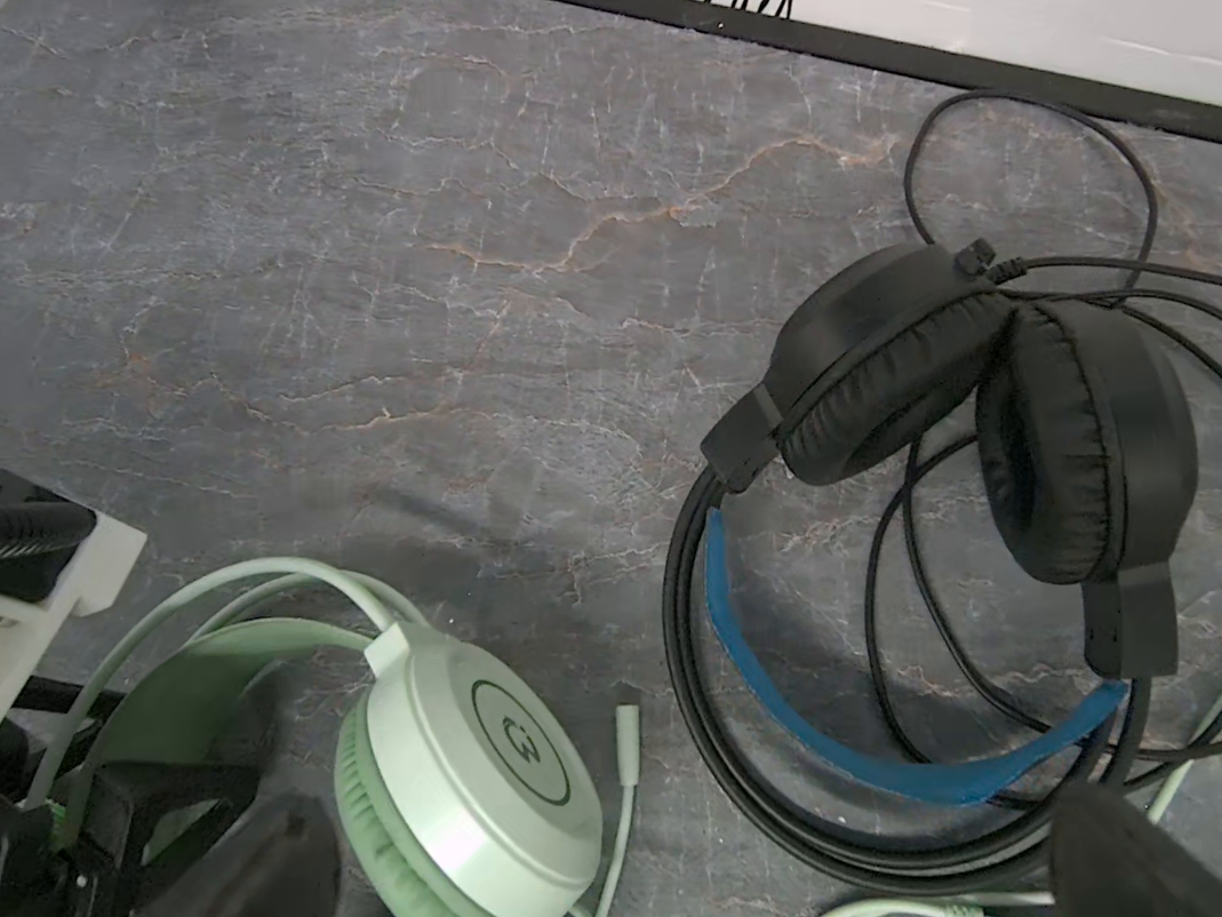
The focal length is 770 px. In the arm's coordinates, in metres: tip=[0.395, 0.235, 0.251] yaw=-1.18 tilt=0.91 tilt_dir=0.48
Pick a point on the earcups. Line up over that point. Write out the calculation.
Earcups: pixel (471, 779)
Going straight down, the gripper lands at: (744, 792)
Error right in the picture ≈ -0.073 m
Error up in the picture ≈ 0.005 m
Picture right, in the arm's axes = (cos(yaw), sin(yaw)) = (cos(-1.18), sin(-1.18)) = (0.381, -0.925)
Picture up, in the arm's axes = (-sin(yaw), cos(yaw)) = (0.925, 0.381)
Move = error right · picture right + error up · picture up = -0.073 · (0.381, -0.925) + 0.005 · (0.925, 0.381) = (-0.023, 0.069) m
Goal = tip + move = (0.395, 0.235) + (-0.023, 0.069) = (0.372, 0.304) m
Distance to move = √((-0.023)² + 0.069²) = 0.073 m
Already lined up (within 0.02 m)? 0.073 ≥ 0.02, so no
